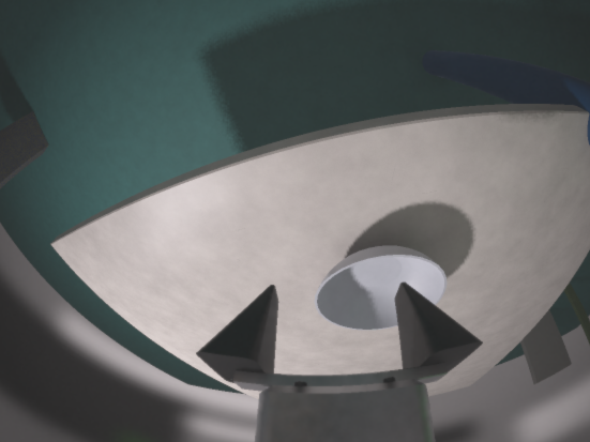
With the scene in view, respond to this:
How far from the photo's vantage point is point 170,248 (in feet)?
1.029

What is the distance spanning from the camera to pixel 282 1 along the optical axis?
21.37 inches

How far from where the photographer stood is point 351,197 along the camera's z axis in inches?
9.23

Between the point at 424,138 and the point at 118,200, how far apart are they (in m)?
1.449

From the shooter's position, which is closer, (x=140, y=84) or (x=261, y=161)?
(x=261, y=161)

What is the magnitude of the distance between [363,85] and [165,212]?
2.361ft

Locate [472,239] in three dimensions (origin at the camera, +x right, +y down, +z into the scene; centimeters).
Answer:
(22.4, 2.3, 25.0)

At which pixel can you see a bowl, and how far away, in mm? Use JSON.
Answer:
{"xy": [376, 286], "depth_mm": 314}

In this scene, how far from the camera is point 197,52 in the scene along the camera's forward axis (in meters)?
0.662

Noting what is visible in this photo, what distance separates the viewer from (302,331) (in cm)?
42.6

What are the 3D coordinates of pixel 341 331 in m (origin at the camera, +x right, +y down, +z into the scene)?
(0.084, 0.205, 0.416)

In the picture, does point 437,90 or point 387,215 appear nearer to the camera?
point 387,215

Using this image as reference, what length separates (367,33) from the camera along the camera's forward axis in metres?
0.583

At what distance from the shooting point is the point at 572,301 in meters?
1.018

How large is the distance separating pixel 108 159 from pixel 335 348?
1.281m

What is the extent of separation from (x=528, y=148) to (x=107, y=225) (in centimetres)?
56.1

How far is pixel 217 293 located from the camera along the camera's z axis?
0.371 meters
